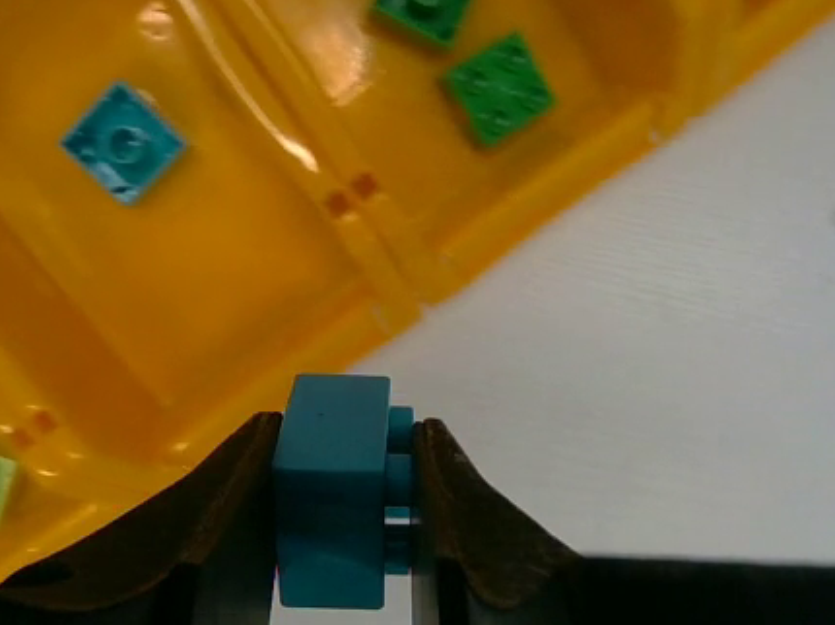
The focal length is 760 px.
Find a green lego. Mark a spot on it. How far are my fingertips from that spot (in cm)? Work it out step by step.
Where the fingertips would meet: at (340, 432), depth ~ 14.9 cm
Green lego: at (500, 86), depth ~ 27.5 cm
Forward = object depth - fingertip depth = 27.5 - 14.9 = 12.6 cm
Right of the fingertips ~ 5.3 cm
Down from the fingertips ~ -11.1 cm
Straight-line distance = sqrt(forward**2 + right**2 + down**2) = sqrt(12.6**2 + 5.3**2 + (-11.1)**2) = 17.6 cm
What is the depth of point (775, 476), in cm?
34.9
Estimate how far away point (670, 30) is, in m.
0.230
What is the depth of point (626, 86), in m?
0.274
